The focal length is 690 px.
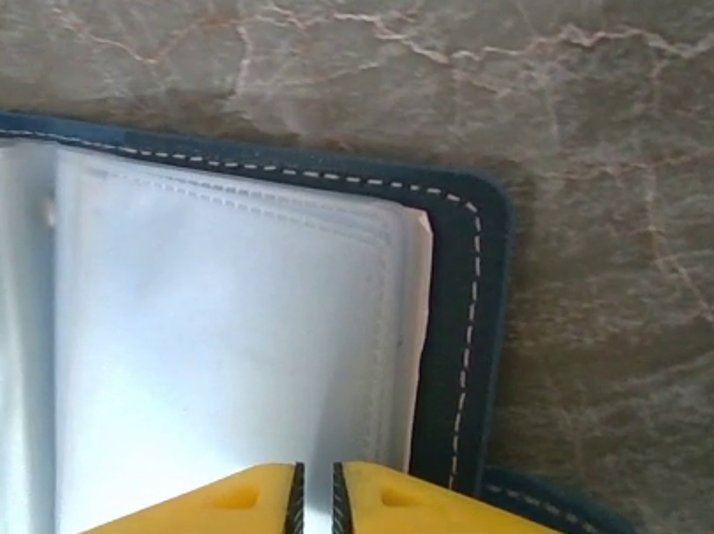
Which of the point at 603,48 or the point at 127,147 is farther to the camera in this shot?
the point at 127,147

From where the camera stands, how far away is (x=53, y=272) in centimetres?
11.3

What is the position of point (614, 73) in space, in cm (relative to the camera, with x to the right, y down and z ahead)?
(3.0, -2.3, 8.1)

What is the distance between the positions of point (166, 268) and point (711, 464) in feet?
0.253

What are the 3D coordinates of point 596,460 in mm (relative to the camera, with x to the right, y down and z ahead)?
(31, 25, 93)

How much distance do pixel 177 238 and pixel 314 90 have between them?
0.097 feet

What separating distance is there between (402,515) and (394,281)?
1.16 inches

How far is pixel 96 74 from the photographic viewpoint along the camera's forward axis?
10.9 centimetres

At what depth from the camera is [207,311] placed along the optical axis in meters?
0.101

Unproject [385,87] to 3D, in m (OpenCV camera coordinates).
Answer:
(0.004, -0.024, 0.092)

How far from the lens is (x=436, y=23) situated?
87 mm

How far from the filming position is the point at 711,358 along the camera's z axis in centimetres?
8.5

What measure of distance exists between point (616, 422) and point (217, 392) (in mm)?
56

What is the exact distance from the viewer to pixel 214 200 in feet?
0.320

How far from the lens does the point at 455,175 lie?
89 millimetres

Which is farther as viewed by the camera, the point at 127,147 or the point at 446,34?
the point at 127,147

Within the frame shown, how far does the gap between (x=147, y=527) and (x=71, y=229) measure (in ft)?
0.177

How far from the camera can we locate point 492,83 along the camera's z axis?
3.39 inches

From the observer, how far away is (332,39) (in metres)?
0.093

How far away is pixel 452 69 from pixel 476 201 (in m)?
0.017

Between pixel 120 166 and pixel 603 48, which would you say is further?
pixel 120 166
